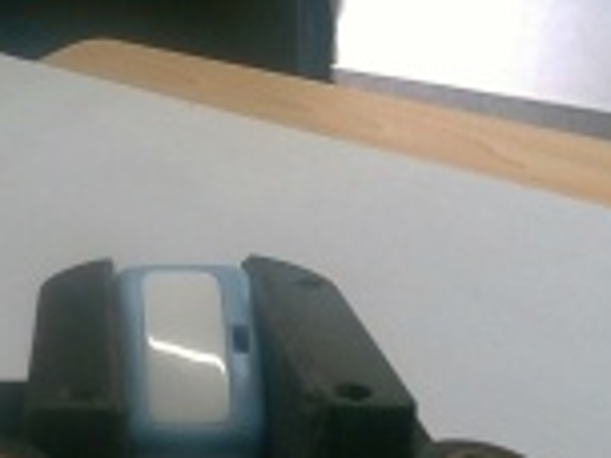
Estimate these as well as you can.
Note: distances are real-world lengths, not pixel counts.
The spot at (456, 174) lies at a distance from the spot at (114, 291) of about 36 centimeters.
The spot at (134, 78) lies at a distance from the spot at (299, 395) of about 56 centimeters.
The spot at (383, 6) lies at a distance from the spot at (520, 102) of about 32 centimeters.
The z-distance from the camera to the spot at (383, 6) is 184 centimeters.
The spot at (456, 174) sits 44 centimeters from the camera.
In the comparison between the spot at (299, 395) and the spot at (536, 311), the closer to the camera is the spot at (299, 395).
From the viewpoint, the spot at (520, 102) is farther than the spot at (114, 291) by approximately 171 centimeters.
